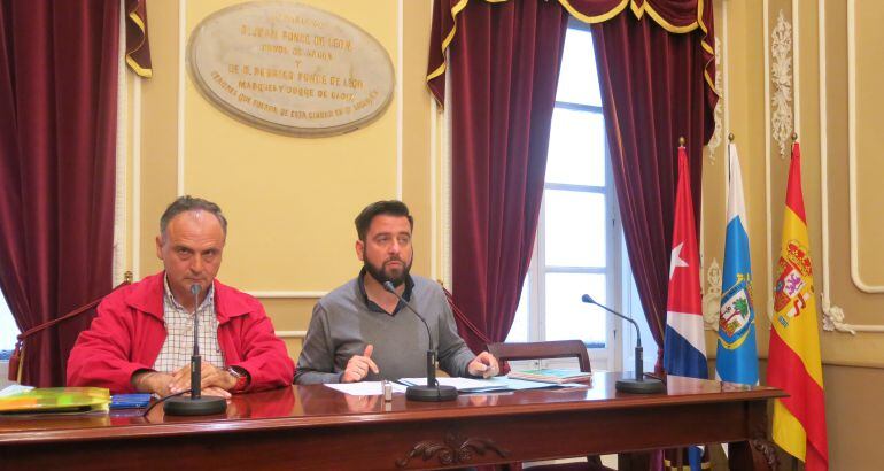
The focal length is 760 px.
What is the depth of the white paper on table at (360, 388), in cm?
205.0
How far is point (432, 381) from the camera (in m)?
1.84
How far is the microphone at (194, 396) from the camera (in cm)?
160.5
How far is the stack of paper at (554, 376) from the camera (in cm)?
231.6
